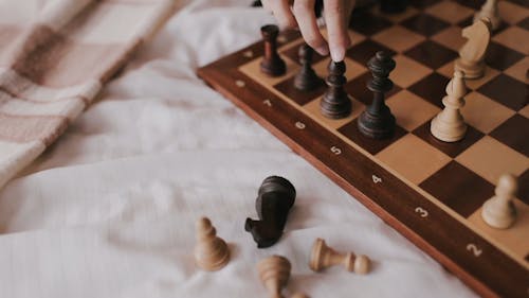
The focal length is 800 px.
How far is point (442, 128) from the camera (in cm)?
66.0
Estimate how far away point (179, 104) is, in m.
0.73
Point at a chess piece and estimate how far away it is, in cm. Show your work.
Location: (378, 107)
Opposite edges: (376, 138), (382, 52)
Apparent size = √((382 − 376)² + (138 − 52)²) = 86 px
Real size ≈ 7.2 cm
Depth = focal length × real size / apparent size = 800 × 7.2 / 86 = 67.0 cm
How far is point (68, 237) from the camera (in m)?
0.60
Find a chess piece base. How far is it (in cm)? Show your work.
Location: (377, 124)
Opposite edges: (358, 124), (395, 124)
Apparent size = 395 − 358 = 37 px
Real size ≈ 3.1 cm
Depth = focal length × real size / apparent size = 800 × 3.1 / 37 = 67.0 cm
